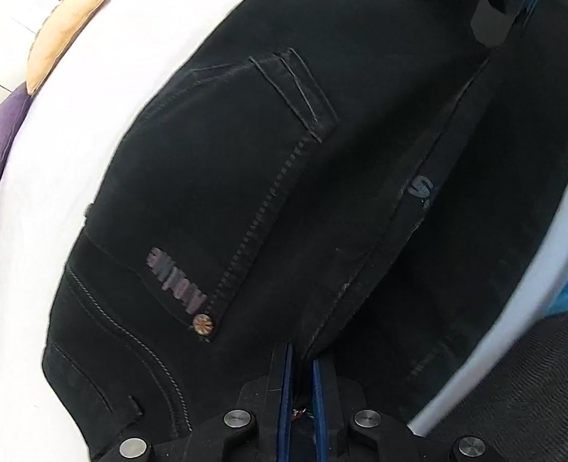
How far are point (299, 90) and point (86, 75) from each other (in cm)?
71.4

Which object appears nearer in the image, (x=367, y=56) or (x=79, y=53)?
(x=367, y=56)

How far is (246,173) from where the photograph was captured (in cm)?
15.6

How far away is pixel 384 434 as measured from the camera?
0.210 feet

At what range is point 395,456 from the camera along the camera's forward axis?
56 mm

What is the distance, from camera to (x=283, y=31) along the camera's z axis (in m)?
0.177

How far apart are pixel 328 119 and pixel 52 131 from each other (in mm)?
735

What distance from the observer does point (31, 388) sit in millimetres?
359

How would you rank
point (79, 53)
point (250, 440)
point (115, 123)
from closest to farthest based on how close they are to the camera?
point (250, 440) < point (115, 123) < point (79, 53)

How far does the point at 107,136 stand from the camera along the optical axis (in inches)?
17.09

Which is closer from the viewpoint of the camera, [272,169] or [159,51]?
[272,169]

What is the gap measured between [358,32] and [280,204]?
105 millimetres

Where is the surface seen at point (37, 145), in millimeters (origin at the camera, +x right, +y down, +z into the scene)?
(-597, -225, 641)

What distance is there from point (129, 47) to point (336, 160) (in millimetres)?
603

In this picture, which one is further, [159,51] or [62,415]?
[159,51]

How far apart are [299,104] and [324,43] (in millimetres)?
46

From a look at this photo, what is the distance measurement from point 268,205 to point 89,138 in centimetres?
46.4

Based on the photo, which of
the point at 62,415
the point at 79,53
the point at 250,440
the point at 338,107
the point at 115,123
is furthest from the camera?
the point at 79,53

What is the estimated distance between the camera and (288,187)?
15.0cm

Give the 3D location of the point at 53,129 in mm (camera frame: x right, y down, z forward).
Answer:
(-514, -241, 604)

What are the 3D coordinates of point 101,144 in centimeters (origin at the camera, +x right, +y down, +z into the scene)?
(-26.8, -13.3, 43.5)

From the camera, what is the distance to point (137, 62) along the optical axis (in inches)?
19.07

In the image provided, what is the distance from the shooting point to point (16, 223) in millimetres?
558
